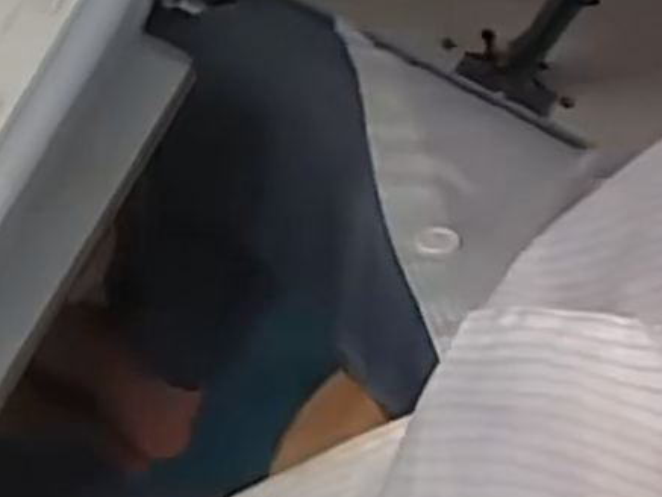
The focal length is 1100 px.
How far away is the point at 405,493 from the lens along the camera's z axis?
13.49 inches

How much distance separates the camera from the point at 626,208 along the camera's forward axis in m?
0.336

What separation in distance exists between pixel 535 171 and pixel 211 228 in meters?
0.203

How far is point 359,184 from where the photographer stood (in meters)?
0.625

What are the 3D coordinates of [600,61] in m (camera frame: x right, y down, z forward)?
(0.214, -0.152, 0.930)

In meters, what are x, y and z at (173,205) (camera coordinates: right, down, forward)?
(-0.099, -0.027, 0.681)

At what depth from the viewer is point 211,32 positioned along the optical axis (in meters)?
0.653

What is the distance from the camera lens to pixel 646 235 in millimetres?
316

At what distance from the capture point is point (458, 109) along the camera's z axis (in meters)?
0.640

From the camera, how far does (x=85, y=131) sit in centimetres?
50.5

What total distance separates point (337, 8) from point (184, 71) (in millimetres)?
412

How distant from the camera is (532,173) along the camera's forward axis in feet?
1.972

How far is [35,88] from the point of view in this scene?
434 millimetres

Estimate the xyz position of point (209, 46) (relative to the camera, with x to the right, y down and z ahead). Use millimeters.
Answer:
(-72, -121, 650)
